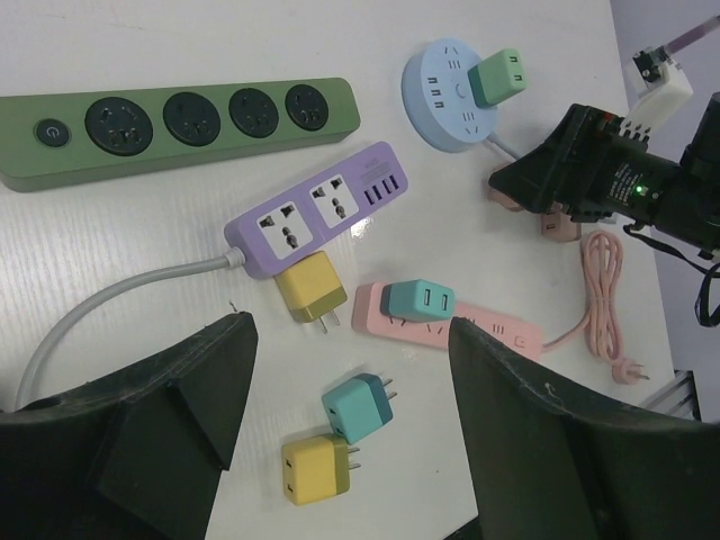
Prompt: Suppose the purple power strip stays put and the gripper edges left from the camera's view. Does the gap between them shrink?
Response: yes

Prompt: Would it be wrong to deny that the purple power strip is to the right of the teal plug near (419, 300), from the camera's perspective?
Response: no

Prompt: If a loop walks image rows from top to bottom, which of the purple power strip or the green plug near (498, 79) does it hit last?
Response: the purple power strip

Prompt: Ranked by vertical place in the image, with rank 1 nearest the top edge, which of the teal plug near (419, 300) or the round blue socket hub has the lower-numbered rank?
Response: the round blue socket hub

